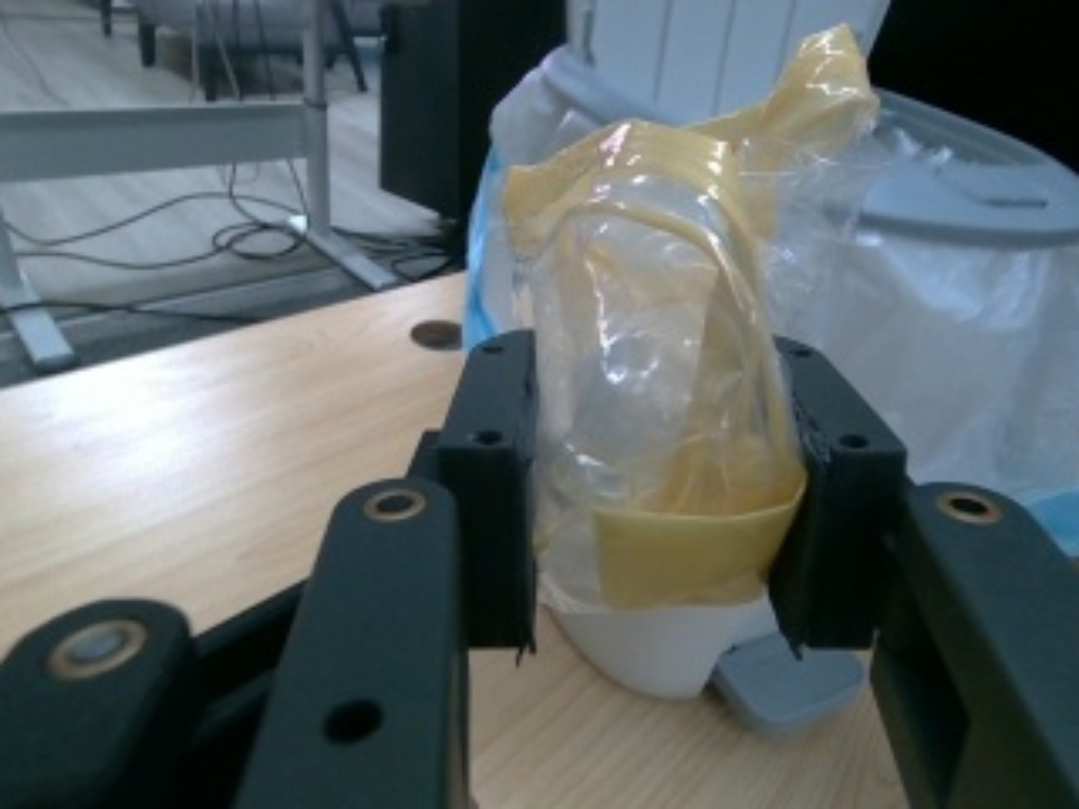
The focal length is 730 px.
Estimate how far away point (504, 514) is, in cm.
8.3
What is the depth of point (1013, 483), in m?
0.23
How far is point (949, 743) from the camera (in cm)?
7.1
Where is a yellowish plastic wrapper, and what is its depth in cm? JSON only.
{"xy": [669, 476], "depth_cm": 9.0}
